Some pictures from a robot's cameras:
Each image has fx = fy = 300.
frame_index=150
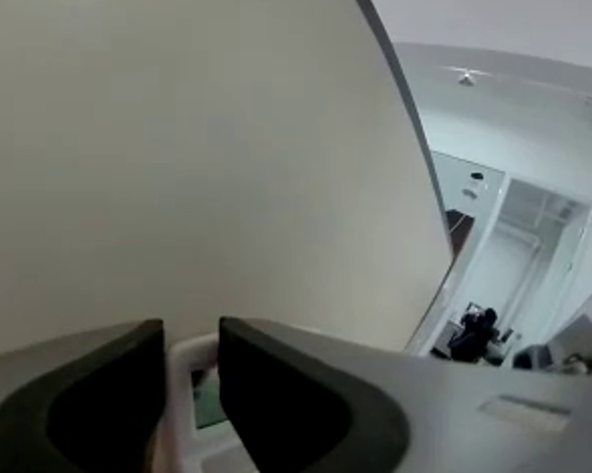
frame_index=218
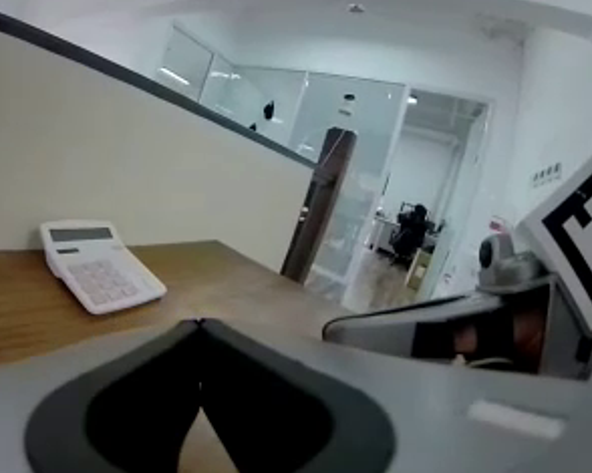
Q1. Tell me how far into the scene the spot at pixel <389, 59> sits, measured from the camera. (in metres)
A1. approximately 3.165 m

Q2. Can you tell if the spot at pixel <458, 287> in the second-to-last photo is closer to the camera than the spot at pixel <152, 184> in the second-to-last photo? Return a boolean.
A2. false

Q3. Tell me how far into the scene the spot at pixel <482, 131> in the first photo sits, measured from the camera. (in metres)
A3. approximately 3.059 m

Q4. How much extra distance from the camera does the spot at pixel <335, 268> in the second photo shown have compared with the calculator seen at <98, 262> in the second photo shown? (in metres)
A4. approximately 3.389 m

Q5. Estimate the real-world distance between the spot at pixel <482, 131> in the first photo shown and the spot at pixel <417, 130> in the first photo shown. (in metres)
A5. approximately 3.512 m

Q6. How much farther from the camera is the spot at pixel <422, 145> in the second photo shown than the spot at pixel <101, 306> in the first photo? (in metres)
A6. 4.115 m

